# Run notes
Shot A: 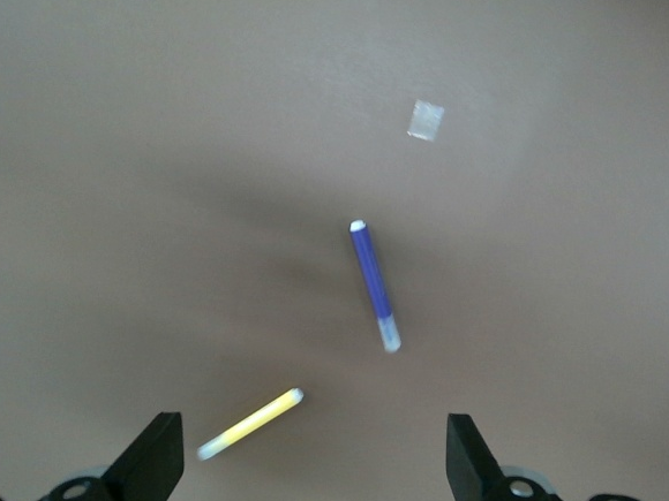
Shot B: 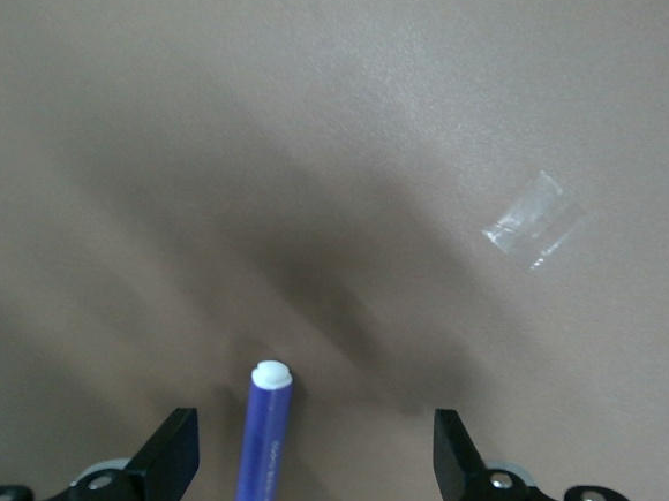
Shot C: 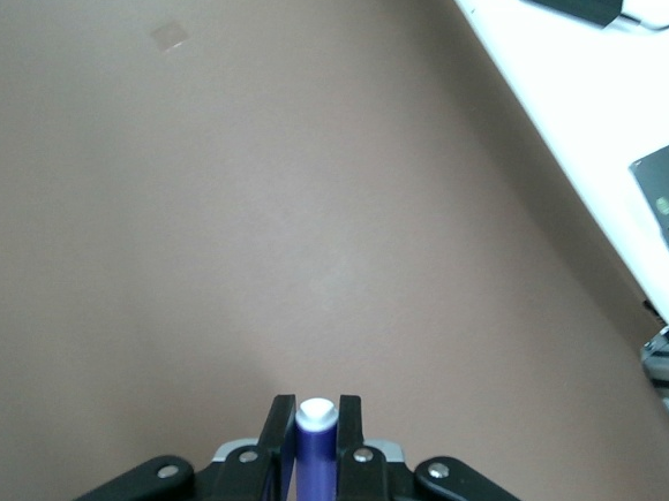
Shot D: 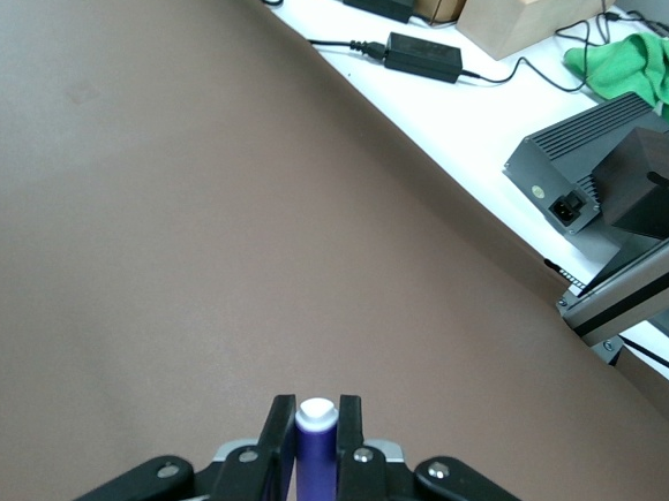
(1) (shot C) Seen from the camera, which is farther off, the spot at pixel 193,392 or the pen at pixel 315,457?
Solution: the spot at pixel 193,392
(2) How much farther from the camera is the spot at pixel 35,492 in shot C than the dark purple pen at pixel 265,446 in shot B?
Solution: 174 millimeters
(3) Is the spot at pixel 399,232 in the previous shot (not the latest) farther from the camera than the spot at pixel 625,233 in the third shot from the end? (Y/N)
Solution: Y
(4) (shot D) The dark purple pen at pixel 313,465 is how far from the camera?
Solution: 142 millimeters
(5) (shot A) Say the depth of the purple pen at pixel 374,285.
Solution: 423 millimeters
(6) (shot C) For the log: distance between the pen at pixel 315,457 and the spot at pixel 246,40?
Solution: 401 millimeters
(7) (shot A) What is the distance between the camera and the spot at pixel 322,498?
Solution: 496 millimeters
